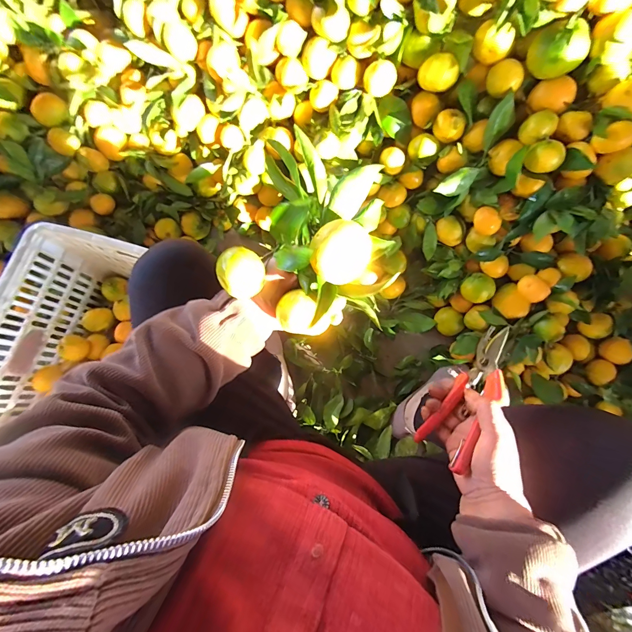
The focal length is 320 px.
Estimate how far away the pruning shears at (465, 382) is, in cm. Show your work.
Opposite edges: (504, 327), (424, 439)
Real size parallel to the image plane ≈ 16.7 cm
Size in the image = √((504 - 424)² + (439 - 327)²) = 138 px
Distance from the camera = focal length · real size / size in the image = 320 · 16.7 / 138 = 38.7 cm
